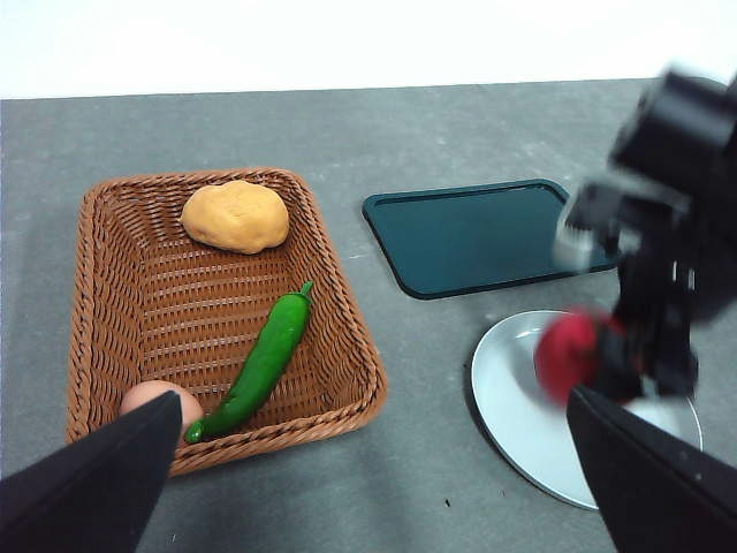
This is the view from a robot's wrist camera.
Q1. Pushing the egg located at (142,392) in a straight line until it touches the green chili pepper located at (278,340): which way does the egg located at (142,392) travel in the camera's view, left or right?
A1. right

Q2. If a cloth is pulled across the picture starting from the right edge, which gets covered first: the egg located at (142,392) or the green chili pepper located at (278,340)?
A2. the green chili pepper

